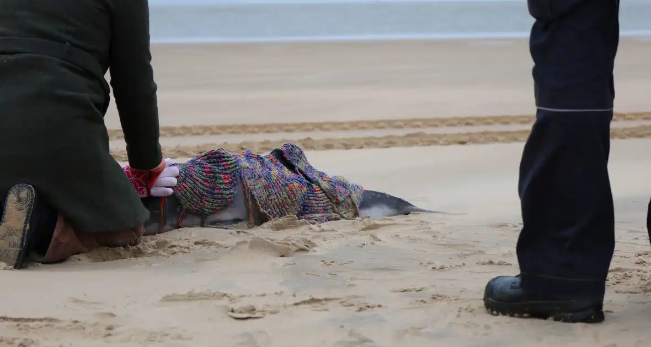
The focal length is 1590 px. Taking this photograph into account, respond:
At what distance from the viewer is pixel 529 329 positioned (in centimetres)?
444

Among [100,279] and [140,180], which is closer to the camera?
[100,279]

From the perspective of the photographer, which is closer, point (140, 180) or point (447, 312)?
point (447, 312)

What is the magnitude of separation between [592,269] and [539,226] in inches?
7.7

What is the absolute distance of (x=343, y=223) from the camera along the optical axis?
300 inches

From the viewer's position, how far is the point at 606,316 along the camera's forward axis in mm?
4652

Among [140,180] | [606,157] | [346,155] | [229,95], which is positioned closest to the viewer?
[606,157]

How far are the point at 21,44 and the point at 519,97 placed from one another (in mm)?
13818

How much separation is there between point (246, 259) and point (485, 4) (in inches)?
2137

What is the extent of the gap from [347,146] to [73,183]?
7261 millimetres

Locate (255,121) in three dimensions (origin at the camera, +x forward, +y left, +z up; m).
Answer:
(16.14, 0.71, 0.53)

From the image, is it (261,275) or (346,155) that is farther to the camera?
(346,155)

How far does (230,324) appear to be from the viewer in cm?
460

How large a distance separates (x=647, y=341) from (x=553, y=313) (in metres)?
0.36

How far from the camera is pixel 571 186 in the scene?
4.37 metres

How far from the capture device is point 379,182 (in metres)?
10.3

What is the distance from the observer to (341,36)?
37625mm

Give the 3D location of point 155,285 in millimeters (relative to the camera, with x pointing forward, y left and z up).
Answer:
(5375, 574, -379)

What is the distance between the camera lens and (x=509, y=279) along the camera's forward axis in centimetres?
474

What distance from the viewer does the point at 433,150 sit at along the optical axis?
12602mm

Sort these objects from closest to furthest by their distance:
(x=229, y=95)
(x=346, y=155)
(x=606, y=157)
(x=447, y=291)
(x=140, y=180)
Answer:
(x=606, y=157), (x=447, y=291), (x=140, y=180), (x=346, y=155), (x=229, y=95)

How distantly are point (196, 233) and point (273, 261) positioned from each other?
107 centimetres

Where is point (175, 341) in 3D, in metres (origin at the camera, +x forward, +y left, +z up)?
(4.32, 0.41, -0.46)
